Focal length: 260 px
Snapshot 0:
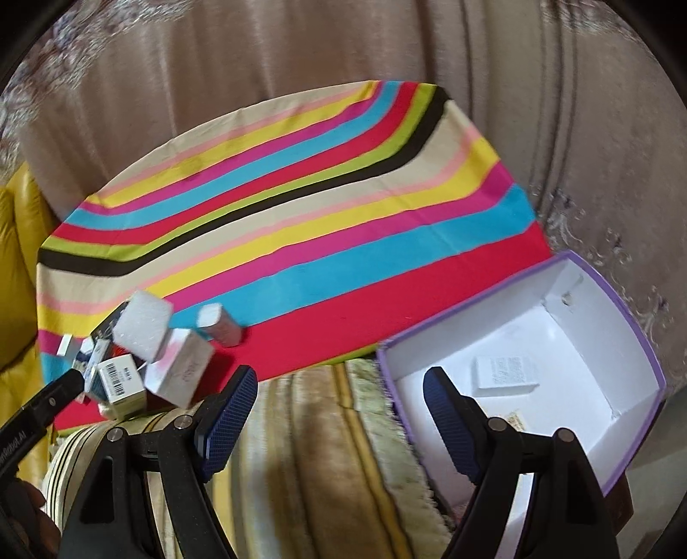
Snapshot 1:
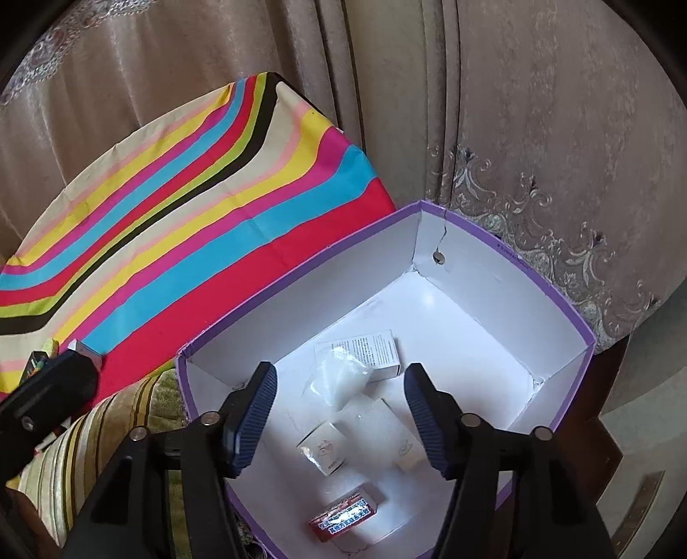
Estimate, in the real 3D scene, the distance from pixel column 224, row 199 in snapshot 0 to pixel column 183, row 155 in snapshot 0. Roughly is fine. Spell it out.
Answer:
Twenty-one centimetres
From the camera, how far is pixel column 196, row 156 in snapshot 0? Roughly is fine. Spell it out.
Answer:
Fifty centimetres
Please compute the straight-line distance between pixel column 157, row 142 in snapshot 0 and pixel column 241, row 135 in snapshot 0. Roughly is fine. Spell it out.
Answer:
Twenty-three centimetres
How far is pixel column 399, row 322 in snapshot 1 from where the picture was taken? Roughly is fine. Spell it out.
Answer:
Thirty-one centimetres
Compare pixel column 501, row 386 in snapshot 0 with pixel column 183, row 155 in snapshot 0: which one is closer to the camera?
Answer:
Pixel column 501, row 386 in snapshot 0
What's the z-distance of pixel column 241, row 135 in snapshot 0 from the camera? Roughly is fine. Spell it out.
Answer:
Fifty-one centimetres
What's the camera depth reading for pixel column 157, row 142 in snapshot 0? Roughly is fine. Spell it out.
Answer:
Forty-six centimetres
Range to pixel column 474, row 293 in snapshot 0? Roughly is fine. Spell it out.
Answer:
Twenty-four centimetres
